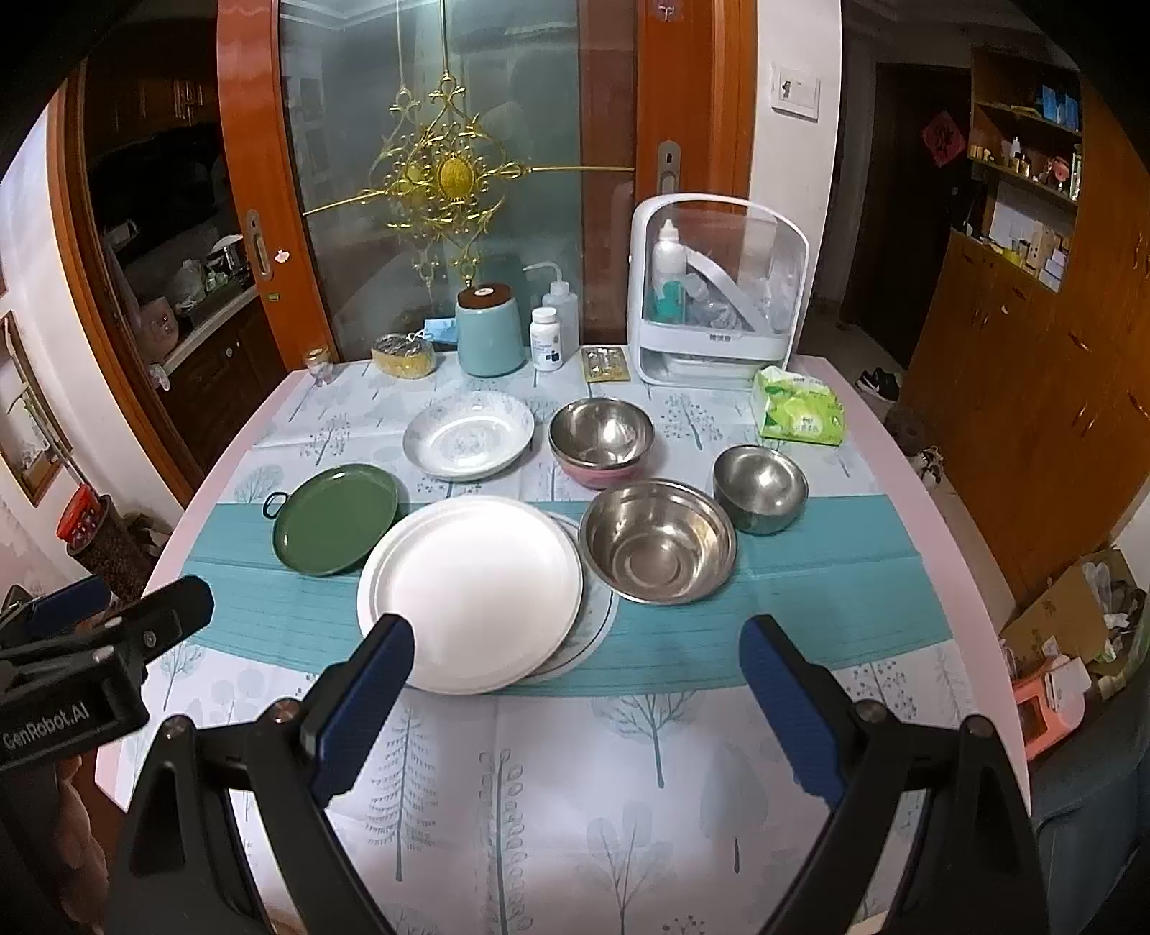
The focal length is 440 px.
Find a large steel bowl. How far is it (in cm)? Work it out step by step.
Pixel: (658, 540)
Edges: (579, 528), (736, 554)
Apparent size = √((736 − 579)² + (554 − 528)²) = 159 px
Real size ≈ 15.1 cm
Depth = focal length × real size / apparent size = 440 × 15.1 / 159 = 41.8 cm
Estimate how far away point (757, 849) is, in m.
0.242
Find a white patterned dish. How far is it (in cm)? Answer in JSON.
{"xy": [466, 434], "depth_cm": 58.4}
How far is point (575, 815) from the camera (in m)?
0.275
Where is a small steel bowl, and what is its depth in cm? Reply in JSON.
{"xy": [760, 486], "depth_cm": 46.8}
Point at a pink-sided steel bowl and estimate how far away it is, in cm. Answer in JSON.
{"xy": [601, 438], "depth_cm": 52.4}
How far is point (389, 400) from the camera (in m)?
0.663
